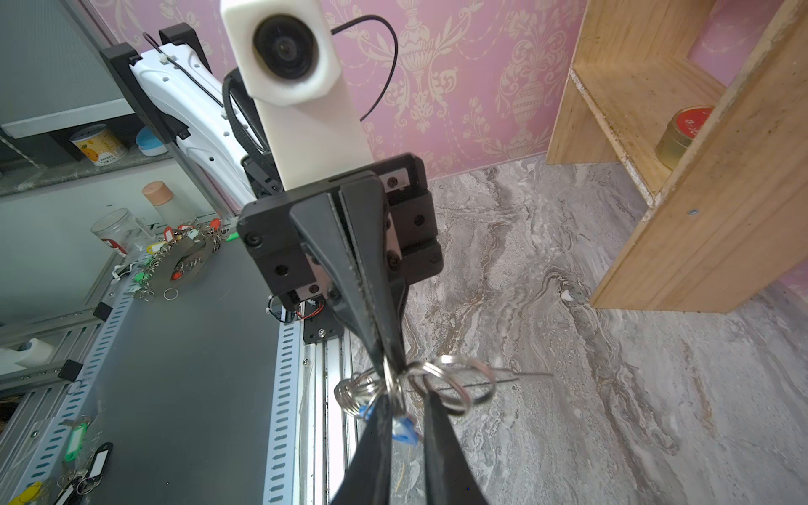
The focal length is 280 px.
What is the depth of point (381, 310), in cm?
9.8
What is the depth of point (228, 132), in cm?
29.2
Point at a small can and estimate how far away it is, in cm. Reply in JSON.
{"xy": [99, 144], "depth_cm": 65.5}
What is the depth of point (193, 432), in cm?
43.6
